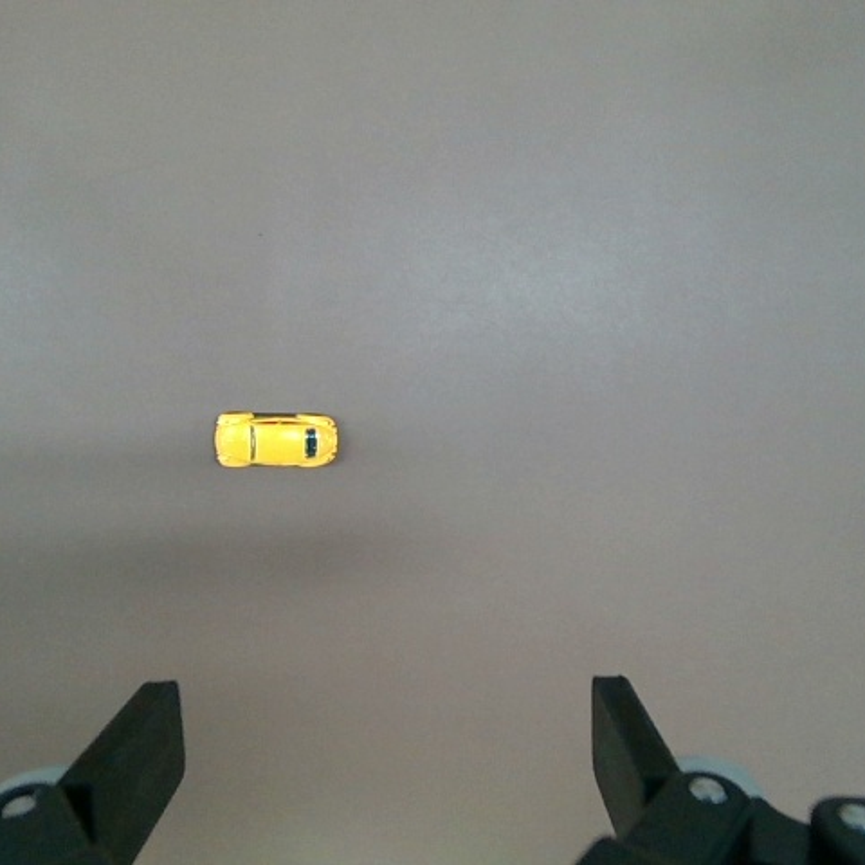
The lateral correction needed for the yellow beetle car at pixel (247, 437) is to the left.
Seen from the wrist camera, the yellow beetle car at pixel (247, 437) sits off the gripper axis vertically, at 0.01 meters up.
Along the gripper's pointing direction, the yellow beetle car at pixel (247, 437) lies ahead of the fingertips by 0.43 meters.
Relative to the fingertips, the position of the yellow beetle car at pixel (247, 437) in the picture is higher.
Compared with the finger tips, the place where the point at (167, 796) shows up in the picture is lower.
